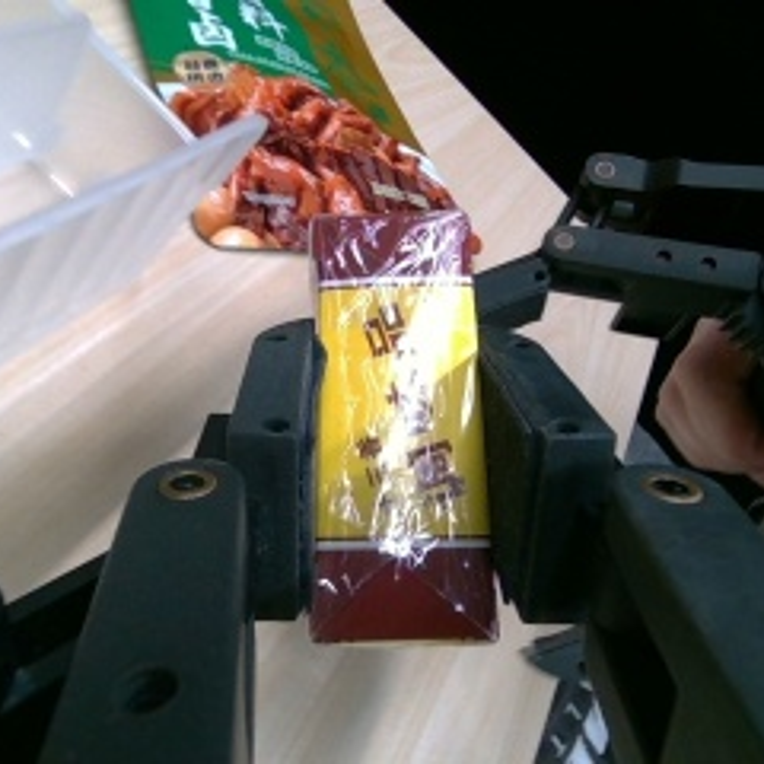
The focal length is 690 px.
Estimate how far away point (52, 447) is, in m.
0.197
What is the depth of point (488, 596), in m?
0.096
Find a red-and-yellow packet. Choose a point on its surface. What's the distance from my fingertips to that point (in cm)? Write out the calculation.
Where the fingertips would meet: at (407, 394), depth ≈ 11.2 cm
Red-and-yellow packet: at (399, 431), depth ≈ 10.5 cm
Ahead = object depth - fingertip depth = 10.5 - 11.2 = -0.7 cm
Right of the fingertips ≈ -0.2 cm
Down from the fingertips ≈ 0.6 cm
Straight-line distance = √(ahead² + right² + down²) = √((-0.7)² + (-0.2)² + 0.6²) = 0.9 cm
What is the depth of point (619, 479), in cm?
7.7
